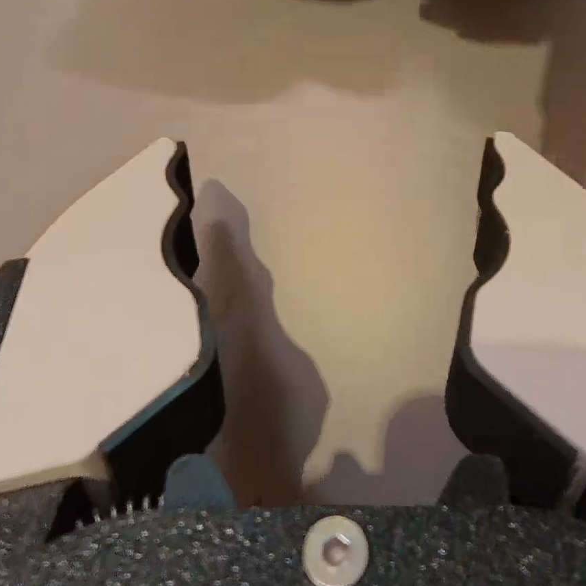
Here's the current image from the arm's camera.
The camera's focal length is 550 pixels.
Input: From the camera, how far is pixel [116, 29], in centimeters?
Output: around 17 cm
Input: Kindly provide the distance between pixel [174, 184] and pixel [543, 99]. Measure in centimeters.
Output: around 11 cm
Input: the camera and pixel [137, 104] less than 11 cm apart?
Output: no
